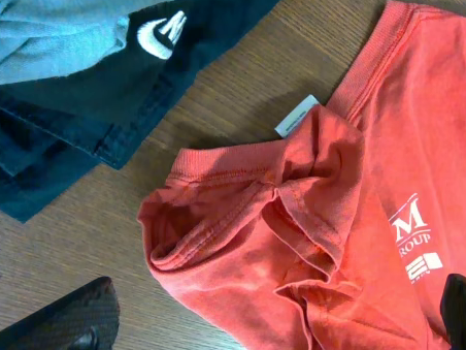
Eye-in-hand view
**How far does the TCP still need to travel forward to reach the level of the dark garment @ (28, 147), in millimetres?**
74 mm in the pointing direction.

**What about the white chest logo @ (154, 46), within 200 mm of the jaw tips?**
yep

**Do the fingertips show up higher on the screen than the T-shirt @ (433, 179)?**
Nope.

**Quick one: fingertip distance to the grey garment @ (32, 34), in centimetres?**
Around 11.9 cm to the grey garment @ (32, 34).

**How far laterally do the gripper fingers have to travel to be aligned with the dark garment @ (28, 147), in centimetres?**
For the dark garment @ (28, 147): 11.8 cm left.

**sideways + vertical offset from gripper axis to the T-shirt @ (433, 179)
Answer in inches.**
In the gripper's own frame, pointing the fingers straight at the T-shirt @ (433, 179) calls for a shift of 4.5 in right and 1.7 in down.

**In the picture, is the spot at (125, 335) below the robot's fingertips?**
Yep.

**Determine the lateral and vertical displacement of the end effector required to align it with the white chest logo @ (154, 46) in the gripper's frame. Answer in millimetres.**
It's 55 mm left and 58 mm up in the gripper's frame.

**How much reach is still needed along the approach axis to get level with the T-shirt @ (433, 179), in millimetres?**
Close to 155 mm.

